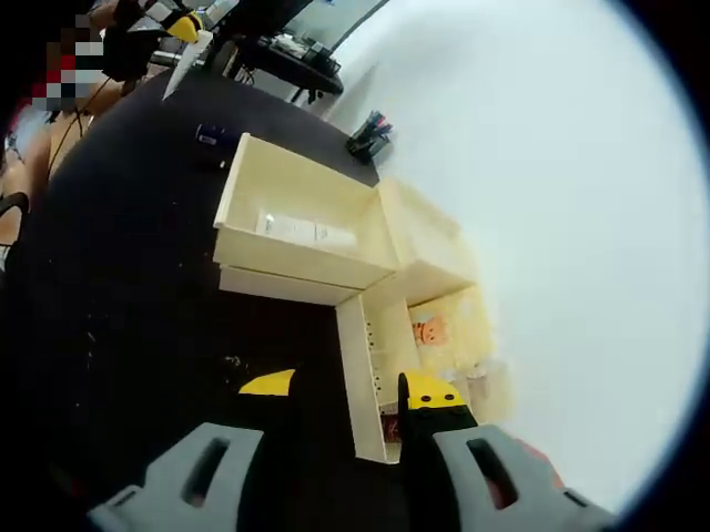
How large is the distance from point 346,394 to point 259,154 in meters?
0.303

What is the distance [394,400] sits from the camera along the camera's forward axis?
10.84 inches

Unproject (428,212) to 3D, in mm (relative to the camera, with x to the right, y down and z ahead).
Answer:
(118, -82, 342)

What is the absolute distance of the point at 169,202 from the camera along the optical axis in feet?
0.724

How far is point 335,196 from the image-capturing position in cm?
29.9

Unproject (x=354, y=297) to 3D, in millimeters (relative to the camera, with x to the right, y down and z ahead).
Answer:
(3, 41, 297)

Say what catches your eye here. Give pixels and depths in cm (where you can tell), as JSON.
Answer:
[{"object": "cream wooden drawer", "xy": [300, 226], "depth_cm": 24.7}, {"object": "black desk", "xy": [133, 276]}]

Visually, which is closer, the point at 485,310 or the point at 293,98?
the point at 485,310

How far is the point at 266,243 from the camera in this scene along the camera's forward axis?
0.572 ft

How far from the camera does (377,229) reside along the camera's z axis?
0.957ft

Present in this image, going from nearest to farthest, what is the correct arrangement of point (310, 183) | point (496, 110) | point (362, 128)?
point (310, 183) → point (496, 110) → point (362, 128)

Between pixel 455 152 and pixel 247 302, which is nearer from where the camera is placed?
pixel 247 302

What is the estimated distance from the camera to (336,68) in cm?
100.0

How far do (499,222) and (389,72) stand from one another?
0.845 metres

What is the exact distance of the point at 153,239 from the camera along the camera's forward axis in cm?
19.1

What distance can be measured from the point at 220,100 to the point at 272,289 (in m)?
0.458

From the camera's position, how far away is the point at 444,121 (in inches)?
19.38

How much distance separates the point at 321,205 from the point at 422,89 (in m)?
0.623
